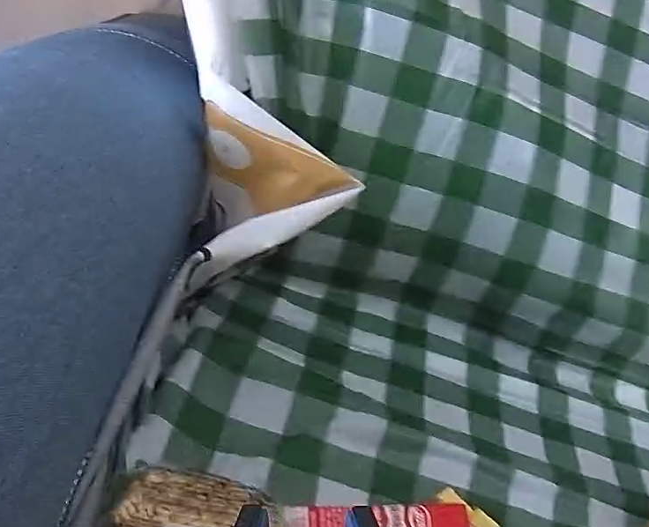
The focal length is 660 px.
From the camera, how far is the point at column 54, row 59?

0.373 m

Measure how far the point at column 54, row 59 and the point at column 451, row 471 are from each other.

0.355 m

What's the distance to the point at column 591, row 391 from the camera position?

0.527 m

